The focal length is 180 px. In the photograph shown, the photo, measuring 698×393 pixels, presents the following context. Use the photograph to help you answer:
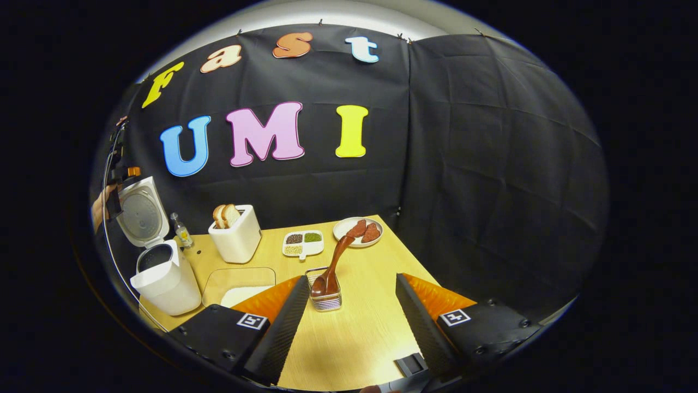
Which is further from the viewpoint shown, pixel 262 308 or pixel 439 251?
pixel 439 251

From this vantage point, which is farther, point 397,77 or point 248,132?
point 397,77

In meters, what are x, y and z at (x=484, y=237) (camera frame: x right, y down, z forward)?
(0.616, 0.189, 0.601)

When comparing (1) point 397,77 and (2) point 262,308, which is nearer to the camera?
(2) point 262,308

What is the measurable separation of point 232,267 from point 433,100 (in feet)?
4.102

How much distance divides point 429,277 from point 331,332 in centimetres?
32.4

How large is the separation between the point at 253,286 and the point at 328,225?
44.0 centimetres

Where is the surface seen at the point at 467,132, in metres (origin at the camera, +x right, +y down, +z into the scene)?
(0.543, -0.349, 0.608)

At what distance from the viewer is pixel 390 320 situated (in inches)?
12.05

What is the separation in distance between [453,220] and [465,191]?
0.565ft

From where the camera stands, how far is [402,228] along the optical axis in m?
1.067

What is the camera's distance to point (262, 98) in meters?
0.607

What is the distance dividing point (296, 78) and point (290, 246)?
2.811 ft

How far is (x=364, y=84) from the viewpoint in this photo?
72.6 cm

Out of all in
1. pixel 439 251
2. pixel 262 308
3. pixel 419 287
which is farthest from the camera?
pixel 439 251

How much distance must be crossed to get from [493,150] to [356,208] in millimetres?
779

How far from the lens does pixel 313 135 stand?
29.78 inches

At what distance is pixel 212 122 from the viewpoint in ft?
1.842

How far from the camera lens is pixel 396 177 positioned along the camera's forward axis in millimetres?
983

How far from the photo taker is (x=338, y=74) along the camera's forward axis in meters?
0.667

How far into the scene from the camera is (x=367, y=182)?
93.3 cm

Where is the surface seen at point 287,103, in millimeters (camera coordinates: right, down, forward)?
(-284, -504, 659)

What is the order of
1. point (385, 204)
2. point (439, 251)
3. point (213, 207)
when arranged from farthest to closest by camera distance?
point (385, 204) > point (439, 251) > point (213, 207)
